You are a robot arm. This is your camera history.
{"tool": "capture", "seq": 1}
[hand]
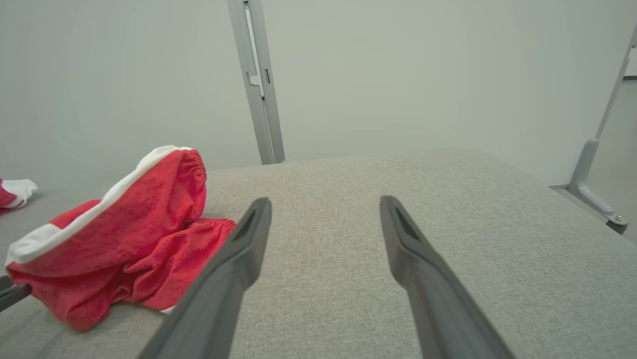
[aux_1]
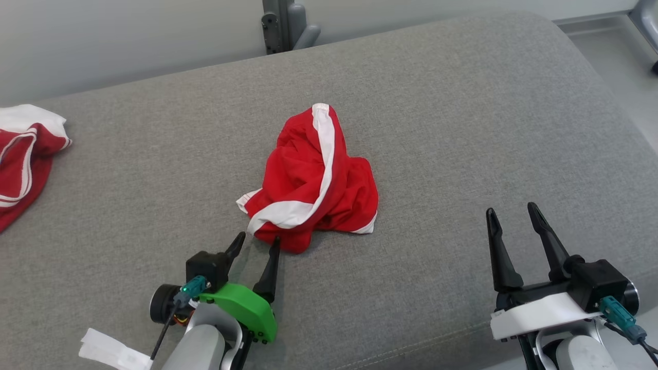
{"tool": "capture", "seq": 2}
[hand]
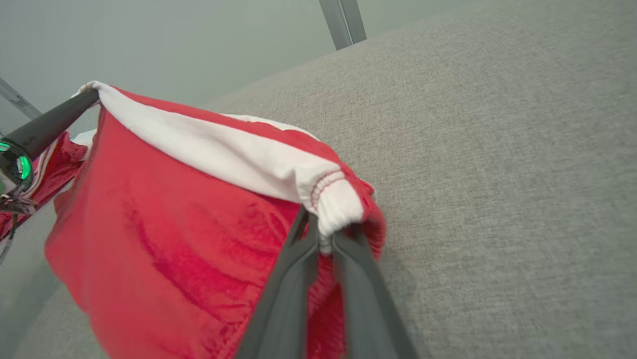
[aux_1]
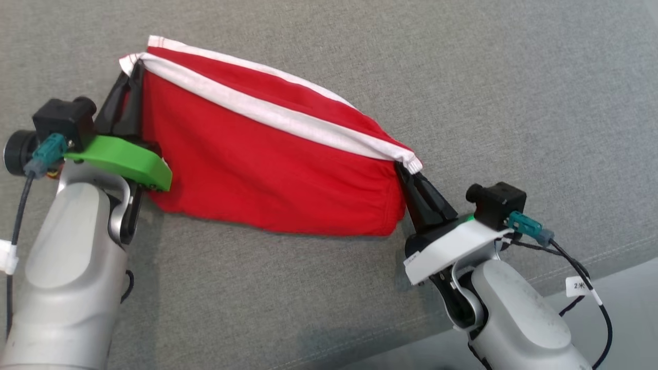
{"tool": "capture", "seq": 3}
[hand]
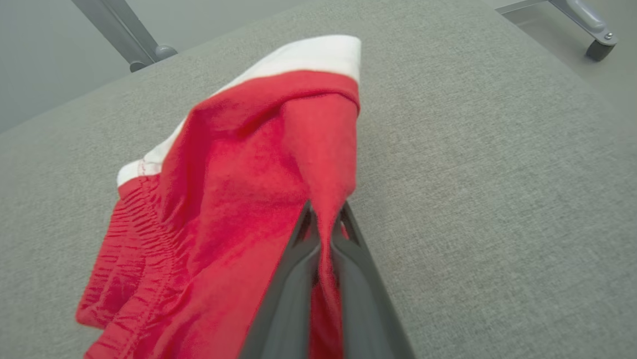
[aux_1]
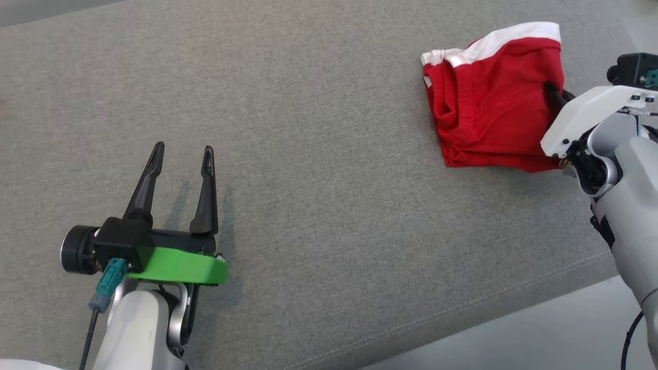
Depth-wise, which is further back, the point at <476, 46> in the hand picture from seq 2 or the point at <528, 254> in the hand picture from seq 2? the point at <476, 46> in the hand picture from seq 2
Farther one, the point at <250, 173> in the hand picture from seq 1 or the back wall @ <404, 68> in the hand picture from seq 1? the back wall @ <404, 68> in the hand picture from seq 1
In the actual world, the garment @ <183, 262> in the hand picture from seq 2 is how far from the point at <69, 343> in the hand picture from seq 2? around 0.103 metres
